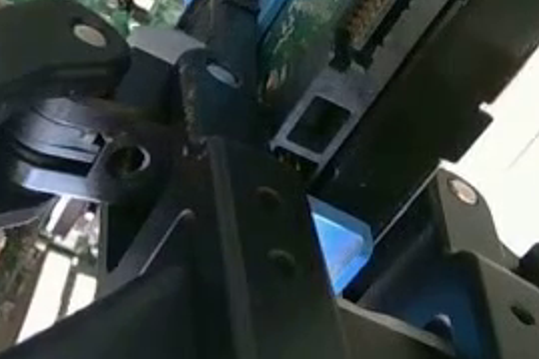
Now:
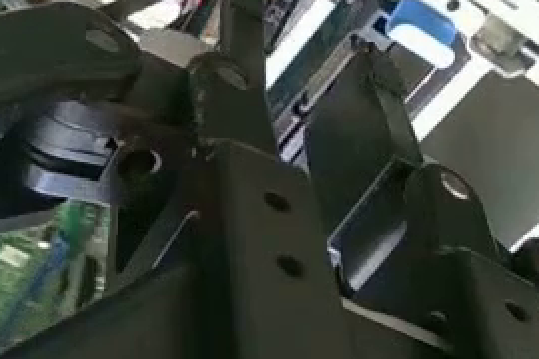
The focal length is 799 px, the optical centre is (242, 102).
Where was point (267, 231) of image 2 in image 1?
on the gripper
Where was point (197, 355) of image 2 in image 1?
on the gripper
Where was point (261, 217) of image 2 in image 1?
on the gripper
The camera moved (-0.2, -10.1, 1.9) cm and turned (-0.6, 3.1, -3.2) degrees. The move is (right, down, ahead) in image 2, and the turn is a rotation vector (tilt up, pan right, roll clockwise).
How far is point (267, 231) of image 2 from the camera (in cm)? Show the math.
Same point in image 1: it moves with the camera, so can't triangulate
Estimated depth ≈ 8.3 cm
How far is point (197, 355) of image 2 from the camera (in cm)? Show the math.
Same point in image 1: it moves with the camera, so can't triangulate
Estimated depth ≈ 7.4 cm
